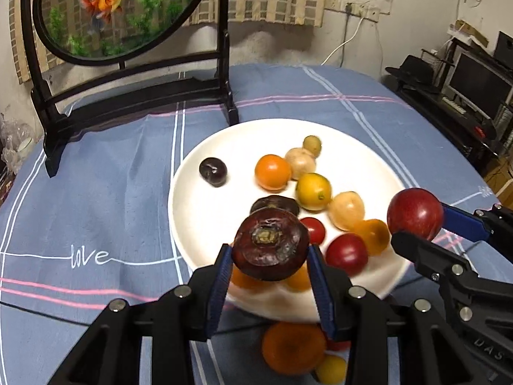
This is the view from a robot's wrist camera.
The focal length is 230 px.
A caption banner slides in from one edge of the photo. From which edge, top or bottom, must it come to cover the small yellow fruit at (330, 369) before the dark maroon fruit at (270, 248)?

bottom

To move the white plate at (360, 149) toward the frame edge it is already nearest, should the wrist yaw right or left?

left

